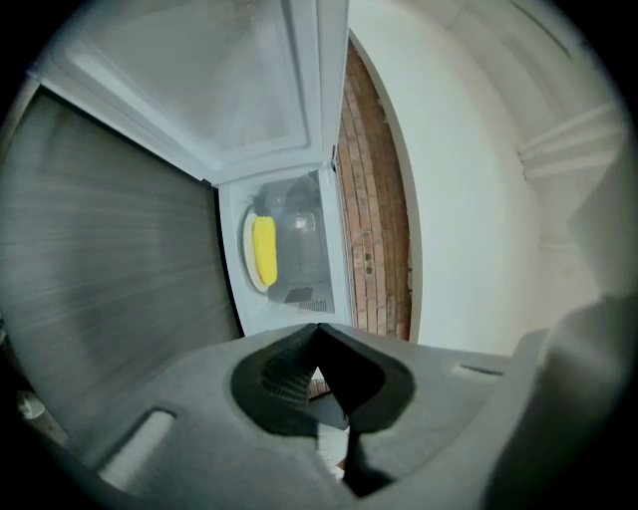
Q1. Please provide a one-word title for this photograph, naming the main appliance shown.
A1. Microwave

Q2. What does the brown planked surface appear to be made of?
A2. Wood

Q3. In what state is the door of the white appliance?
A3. The door is open.

Q4. Tell me if the spot at pixel (200, 238) is farther away than the pale round turntable seen at (247, 262). (yes/no)
A4. No.

Q5. I'm trying to figure out if the spot at pixel (236, 337) or the spot at pixel (387, 188) is closer to the camera. Which?
A5. spot at pixel (236, 337)

